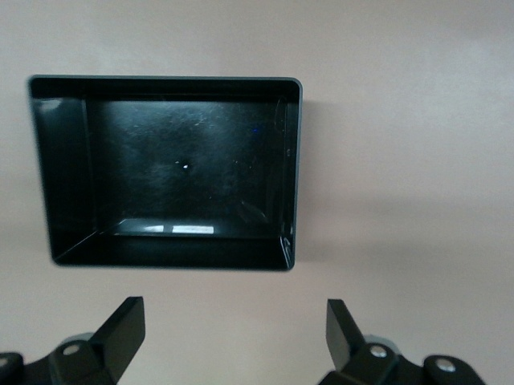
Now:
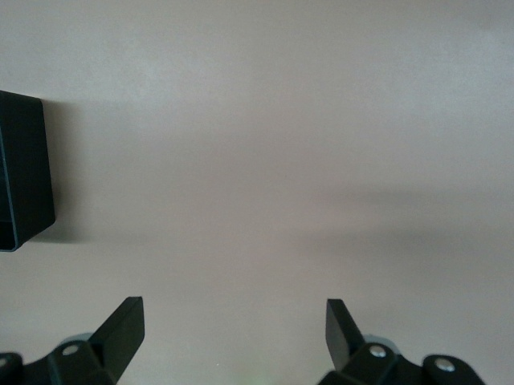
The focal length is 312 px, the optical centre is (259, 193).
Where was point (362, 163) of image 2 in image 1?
[336, 174]
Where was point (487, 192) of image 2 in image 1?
[468, 213]
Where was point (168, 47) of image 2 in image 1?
[127, 34]
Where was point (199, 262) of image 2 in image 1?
[154, 273]
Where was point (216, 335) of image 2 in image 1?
[170, 354]
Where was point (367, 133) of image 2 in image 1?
[343, 142]
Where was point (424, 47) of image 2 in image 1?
[407, 53]
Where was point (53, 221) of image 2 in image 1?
out of view
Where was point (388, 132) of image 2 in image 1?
[365, 143]
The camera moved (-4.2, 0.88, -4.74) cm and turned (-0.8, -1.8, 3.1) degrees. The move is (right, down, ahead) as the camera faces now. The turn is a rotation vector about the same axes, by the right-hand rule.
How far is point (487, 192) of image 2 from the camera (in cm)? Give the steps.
Same point in image 1: (468, 213)
Lens distortion: small
With the camera's turn undone = (468, 213) rotated by (0.8, 1.8, -3.1) degrees = (483, 197)
Parallax in y = 197 - 192 = 5 px, too small to triangulate
Depth ~ 52.5 cm
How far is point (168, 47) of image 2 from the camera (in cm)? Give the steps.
Same point in image 1: (127, 34)
Lens distortion: small
With the camera's turn undone = (127, 34) rotated by (0.8, 1.8, -3.1) degrees = (129, 38)
Parallax in x = 129 - 168 = -39 px
Pixels from centre = 129 - 259 = -130 px
Depth = (focal length * move right - pixels from centre * move ahead) / parallax = (312 * (-4.2) - (-130) * (-4.74)) / (-39) = (-1310.4 - 616.2) / (-39) = -1926.6 / (-39) = 49.4 cm
